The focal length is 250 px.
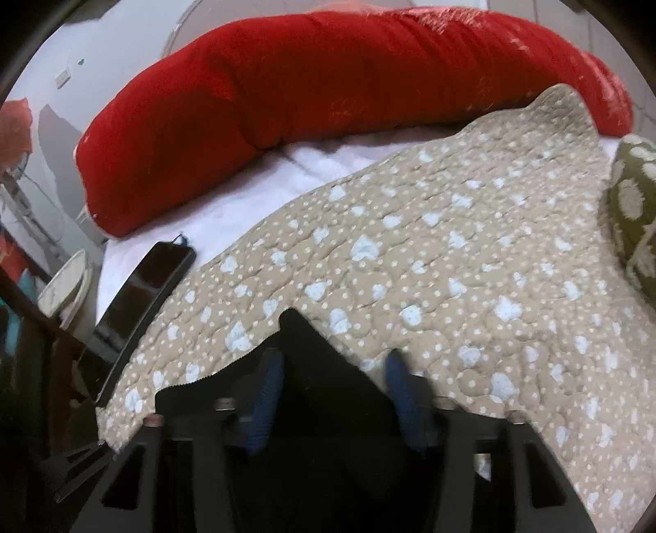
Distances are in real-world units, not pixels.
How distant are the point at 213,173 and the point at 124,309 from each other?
0.17 m

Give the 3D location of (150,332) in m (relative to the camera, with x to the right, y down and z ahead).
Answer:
(-0.136, 0.032, 0.155)

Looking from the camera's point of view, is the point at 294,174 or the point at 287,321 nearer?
the point at 287,321

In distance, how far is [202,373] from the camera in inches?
5.29

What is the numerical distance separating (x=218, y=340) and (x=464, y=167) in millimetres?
244

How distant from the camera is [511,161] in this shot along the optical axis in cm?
18.9

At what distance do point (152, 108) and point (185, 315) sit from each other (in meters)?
0.19

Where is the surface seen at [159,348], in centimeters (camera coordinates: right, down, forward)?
(-12.0, 4.1, 14.6)

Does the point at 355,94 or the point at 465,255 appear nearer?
the point at 465,255

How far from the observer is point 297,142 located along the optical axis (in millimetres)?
242

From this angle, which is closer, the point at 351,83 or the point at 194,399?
the point at 194,399

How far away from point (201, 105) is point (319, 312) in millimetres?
209

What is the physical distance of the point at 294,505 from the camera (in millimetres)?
67

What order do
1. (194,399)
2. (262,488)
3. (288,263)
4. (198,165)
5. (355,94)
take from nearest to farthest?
(262,488) → (194,399) → (288,263) → (355,94) → (198,165)

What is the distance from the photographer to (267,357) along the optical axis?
10.8 cm

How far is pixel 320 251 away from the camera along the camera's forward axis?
0.529ft

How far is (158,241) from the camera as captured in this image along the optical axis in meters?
0.21

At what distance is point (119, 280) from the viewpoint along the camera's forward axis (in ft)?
0.65

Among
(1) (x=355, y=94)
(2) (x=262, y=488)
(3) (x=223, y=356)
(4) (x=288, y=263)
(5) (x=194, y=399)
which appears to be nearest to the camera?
(2) (x=262, y=488)

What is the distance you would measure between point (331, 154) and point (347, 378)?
220mm

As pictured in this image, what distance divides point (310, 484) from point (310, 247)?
0.14m

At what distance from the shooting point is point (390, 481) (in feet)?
0.22

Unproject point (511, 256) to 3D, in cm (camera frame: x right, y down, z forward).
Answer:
(12.1, -2.3, 13.6)
